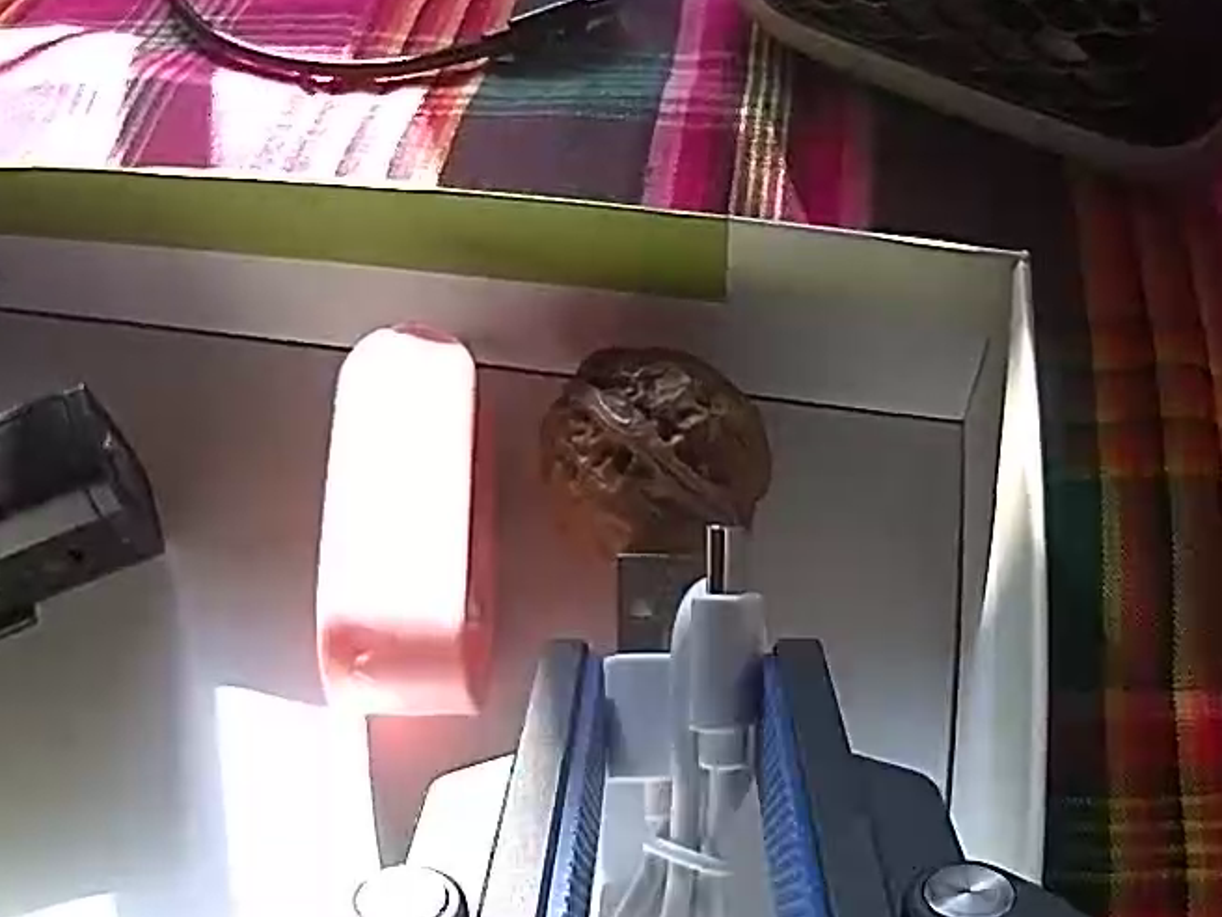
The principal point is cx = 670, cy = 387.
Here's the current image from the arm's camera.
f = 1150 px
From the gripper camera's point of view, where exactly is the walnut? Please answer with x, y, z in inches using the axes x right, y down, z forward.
(0.0, 0.3, 5.4)
